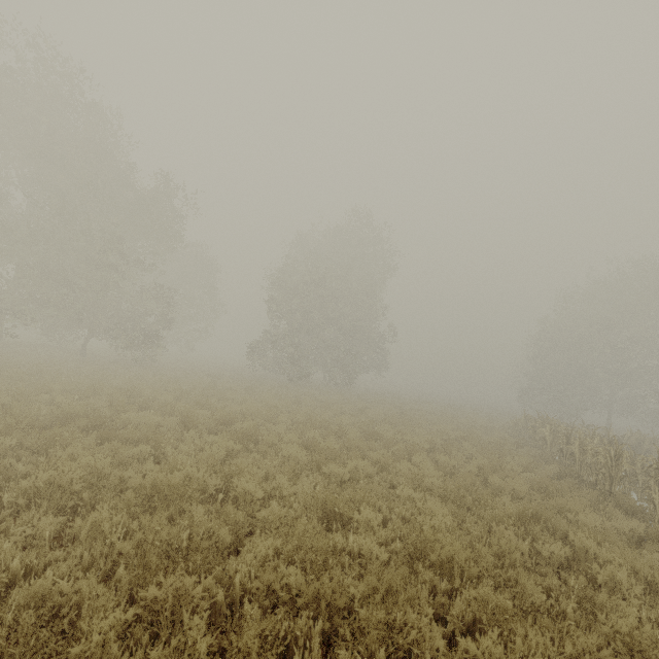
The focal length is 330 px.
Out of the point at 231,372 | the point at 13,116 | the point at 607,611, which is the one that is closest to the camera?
the point at 607,611

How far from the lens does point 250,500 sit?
556 centimetres

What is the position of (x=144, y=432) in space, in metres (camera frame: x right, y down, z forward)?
(-4.58, 2.56, 8.16)

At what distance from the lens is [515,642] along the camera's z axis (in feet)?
10.7

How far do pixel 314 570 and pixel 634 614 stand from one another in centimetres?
375

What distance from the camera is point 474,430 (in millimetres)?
16375

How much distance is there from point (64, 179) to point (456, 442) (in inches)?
1056

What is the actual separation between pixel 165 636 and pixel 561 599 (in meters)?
4.91

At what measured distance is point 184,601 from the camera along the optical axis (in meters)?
3.09

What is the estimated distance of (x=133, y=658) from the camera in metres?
2.57

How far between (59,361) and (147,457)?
14.8 metres

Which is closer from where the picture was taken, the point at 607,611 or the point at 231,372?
the point at 607,611

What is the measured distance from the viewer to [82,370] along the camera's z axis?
1689cm

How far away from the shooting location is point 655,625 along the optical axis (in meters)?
4.31

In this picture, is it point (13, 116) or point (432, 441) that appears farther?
point (13, 116)

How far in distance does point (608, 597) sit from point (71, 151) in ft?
95.1

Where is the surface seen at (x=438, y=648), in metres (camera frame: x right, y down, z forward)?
(1.05, 3.08, 3.18)

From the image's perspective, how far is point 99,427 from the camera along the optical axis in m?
8.33

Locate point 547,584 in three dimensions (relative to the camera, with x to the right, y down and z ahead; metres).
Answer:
(3.04, 3.56, 4.60)

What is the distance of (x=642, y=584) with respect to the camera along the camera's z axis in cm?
484

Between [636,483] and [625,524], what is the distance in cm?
757

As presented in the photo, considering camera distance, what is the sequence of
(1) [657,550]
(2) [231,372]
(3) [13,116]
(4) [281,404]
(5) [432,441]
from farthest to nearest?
(2) [231,372] → (3) [13,116] → (4) [281,404] → (5) [432,441] → (1) [657,550]

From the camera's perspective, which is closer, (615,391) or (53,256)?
(53,256)
